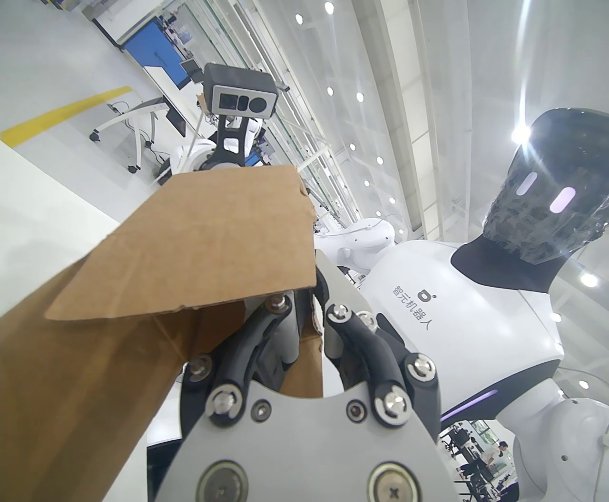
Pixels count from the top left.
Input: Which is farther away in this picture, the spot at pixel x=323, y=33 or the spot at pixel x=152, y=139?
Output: the spot at pixel x=323, y=33
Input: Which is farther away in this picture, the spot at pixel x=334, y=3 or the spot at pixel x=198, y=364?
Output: the spot at pixel x=334, y=3
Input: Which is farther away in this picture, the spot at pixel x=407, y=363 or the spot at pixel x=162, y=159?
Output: the spot at pixel x=162, y=159
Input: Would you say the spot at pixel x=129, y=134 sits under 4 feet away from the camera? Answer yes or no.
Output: no
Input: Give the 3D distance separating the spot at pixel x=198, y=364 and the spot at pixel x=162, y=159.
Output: approx. 11.0 feet
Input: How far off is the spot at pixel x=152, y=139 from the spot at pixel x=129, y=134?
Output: approx. 0.9 feet
